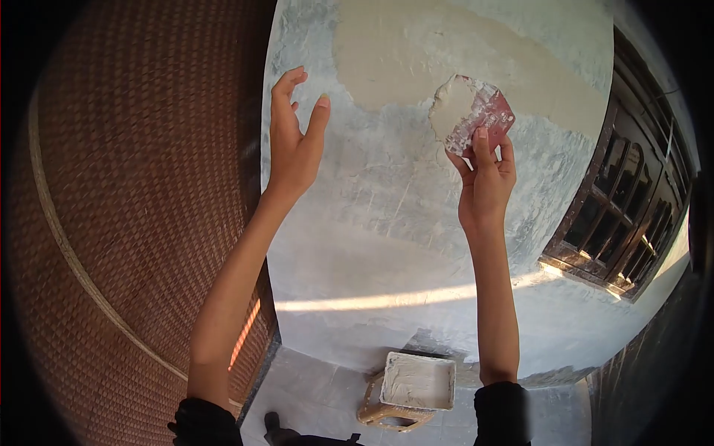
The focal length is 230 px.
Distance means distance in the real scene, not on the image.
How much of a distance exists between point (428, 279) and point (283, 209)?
0.607 m

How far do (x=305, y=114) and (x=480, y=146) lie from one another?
0.431m

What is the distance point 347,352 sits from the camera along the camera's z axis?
1.223 metres

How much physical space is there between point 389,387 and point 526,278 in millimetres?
740

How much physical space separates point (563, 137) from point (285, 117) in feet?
2.054

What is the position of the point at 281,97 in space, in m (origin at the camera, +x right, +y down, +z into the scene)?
(-0.079, -0.136, 0.200)

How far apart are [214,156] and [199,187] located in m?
0.099

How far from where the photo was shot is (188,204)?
0.477 metres

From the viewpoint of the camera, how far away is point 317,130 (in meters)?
0.220

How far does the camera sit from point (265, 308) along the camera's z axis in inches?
48.58

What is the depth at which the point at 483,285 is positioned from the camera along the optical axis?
9.96 inches

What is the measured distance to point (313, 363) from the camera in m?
1.324

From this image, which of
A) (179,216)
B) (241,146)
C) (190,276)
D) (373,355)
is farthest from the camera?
(373,355)

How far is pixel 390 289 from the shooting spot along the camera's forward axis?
0.791 meters

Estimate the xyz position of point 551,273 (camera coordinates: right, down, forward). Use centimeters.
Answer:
(67.4, 15.4, 56.4)

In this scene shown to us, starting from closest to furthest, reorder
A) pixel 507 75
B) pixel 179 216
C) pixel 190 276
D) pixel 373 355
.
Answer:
pixel 507 75 → pixel 179 216 → pixel 190 276 → pixel 373 355

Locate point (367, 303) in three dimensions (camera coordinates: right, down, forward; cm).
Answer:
(4.2, 29.3, 86.6)

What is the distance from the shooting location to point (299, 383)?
1.147m

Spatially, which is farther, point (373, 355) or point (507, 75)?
point (373, 355)

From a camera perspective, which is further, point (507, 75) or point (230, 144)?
point (230, 144)

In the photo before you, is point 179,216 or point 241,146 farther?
point 241,146

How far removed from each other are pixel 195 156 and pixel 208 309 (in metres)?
0.434

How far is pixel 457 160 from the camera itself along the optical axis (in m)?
0.254
